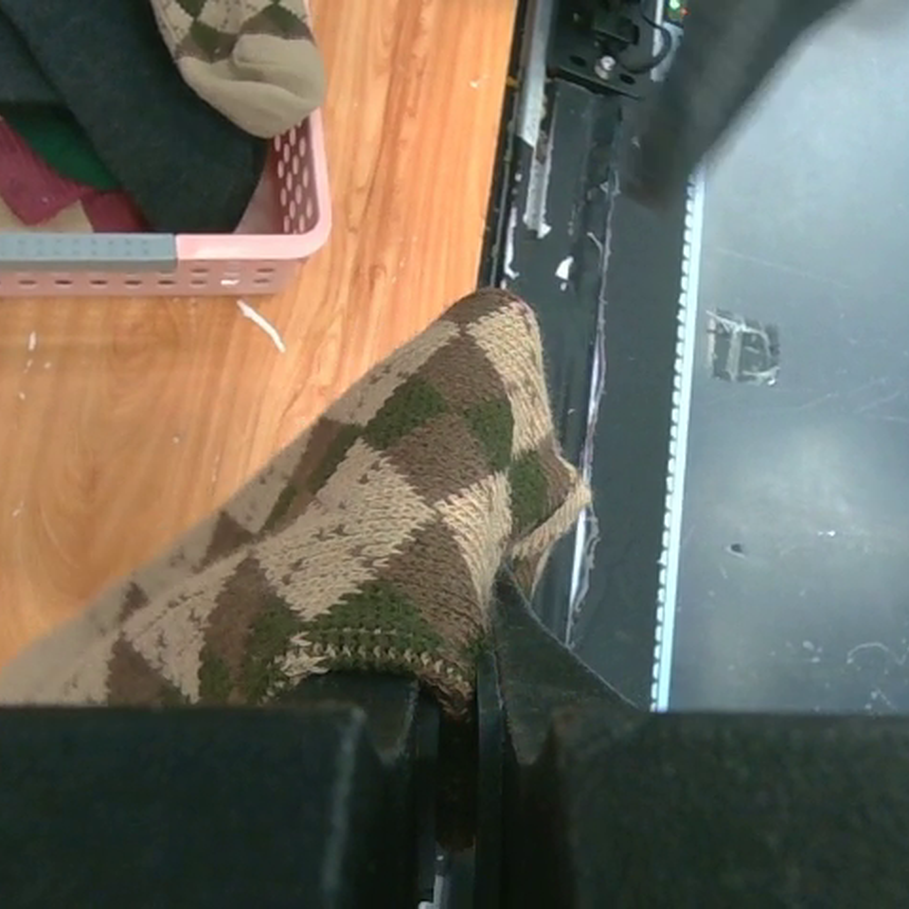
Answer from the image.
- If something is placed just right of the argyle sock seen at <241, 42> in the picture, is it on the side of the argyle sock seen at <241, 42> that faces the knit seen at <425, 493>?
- yes
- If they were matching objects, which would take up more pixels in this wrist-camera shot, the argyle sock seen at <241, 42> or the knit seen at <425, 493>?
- the knit
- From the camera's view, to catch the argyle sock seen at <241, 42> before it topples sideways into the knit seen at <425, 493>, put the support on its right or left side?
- right
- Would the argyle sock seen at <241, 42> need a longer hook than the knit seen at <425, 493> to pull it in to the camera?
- yes
